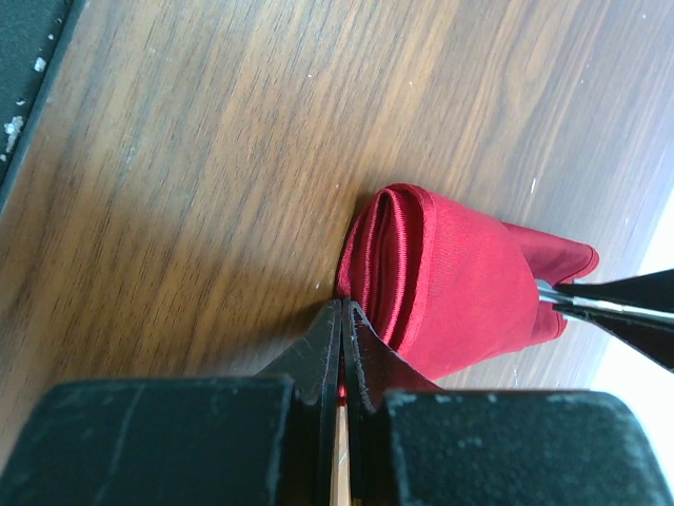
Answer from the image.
Where along the depth axis is the spot at pixel <51, 109>, counting from the camera?
A: 3.1 inches
B: 1.6 inches
C: 6.3 inches
A

Where along the depth axis is the spot at pixel <569, 18>, counting from the camera?
A: 4.0 inches
B: 8.5 inches
C: 1.9 inches
B

Where along the depth axis is the spot at pixel <7, 291>, counting from the camera?
A: 3.3 inches
B: 1.0 inches
C: 1.8 inches
D: 0.5 inches
A

Where along the depth axis is the spot at pixel <207, 69>, counting from the camera?
A: 1.7 inches
B: 2.5 inches
C: 3.9 inches
D: 1.1 inches
C

